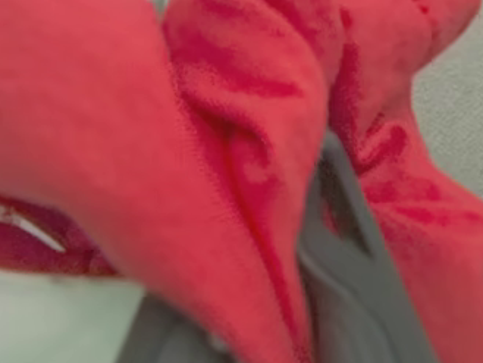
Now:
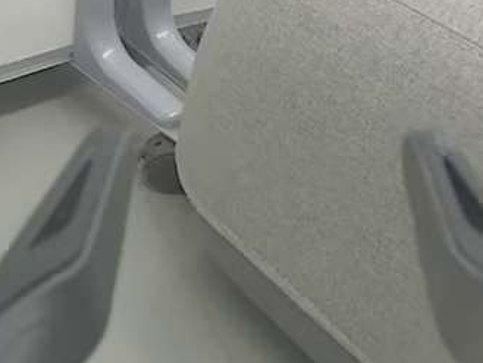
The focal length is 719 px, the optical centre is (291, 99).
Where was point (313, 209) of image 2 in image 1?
hidden
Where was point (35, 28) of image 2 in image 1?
hidden
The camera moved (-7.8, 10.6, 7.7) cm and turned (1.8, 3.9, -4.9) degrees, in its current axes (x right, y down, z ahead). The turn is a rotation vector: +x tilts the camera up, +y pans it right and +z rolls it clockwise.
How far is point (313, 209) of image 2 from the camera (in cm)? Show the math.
Same point in image 1: hidden, so can't triangulate
Estimated depth ≈ 45.1 cm
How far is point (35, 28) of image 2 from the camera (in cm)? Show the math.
Same point in image 1: hidden, so can't triangulate
Estimated depth ≈ 70.8 cm
